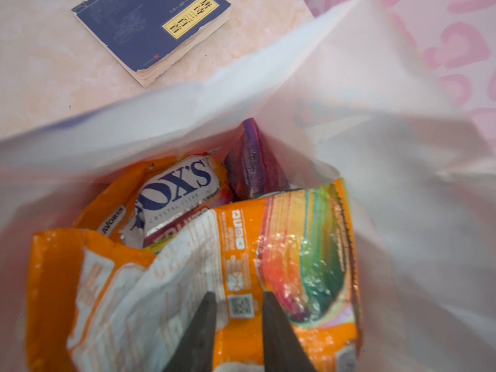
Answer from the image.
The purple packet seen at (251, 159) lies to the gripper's right.
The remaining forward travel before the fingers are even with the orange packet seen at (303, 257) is 1.2 centimetres.
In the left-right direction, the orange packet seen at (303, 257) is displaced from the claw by 3.1 centimetres right.
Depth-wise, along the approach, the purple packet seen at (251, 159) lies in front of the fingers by 8.3 centimetres.
